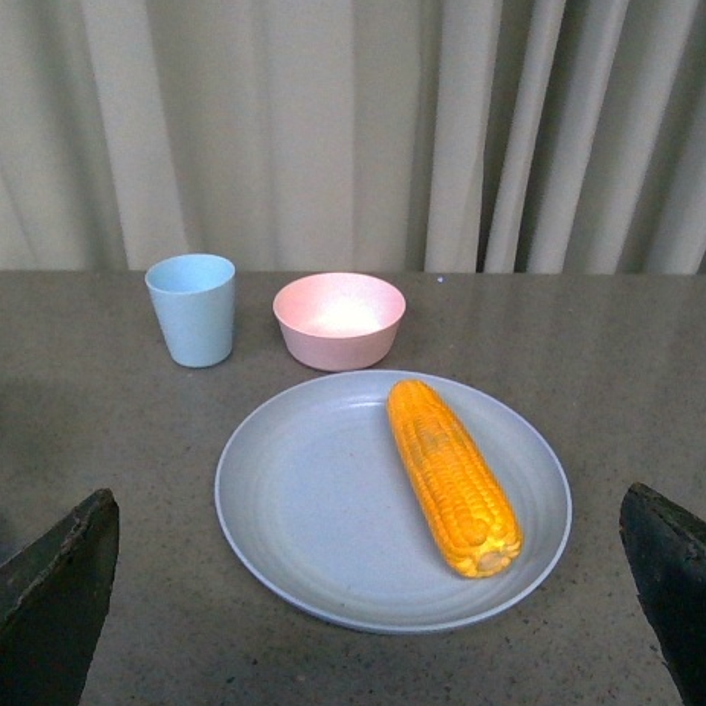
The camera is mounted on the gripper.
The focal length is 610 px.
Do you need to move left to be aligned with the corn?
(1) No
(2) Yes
(1)
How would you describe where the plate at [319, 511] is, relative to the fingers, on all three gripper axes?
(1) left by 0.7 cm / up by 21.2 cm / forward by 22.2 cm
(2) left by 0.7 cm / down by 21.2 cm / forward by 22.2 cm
(2)
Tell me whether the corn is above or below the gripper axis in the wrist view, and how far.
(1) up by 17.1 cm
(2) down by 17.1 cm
(2)
